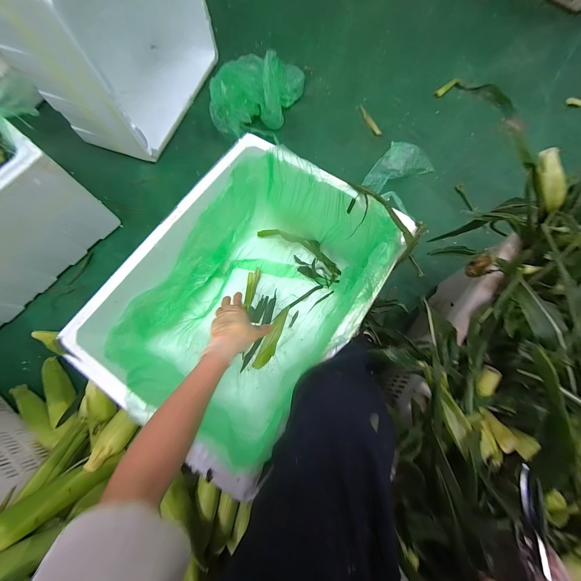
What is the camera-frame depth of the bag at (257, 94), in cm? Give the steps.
Edge pixels: (209, 93), (302, 93)
Real size parallel to the image plane ~ 34.9 cm
Size in the image = 302 - 209 = 93 px
Focal length ~ 250 px
Distance = focal length * real size / size in the image = 250 * 34.9 / 93 = 93.8 cm
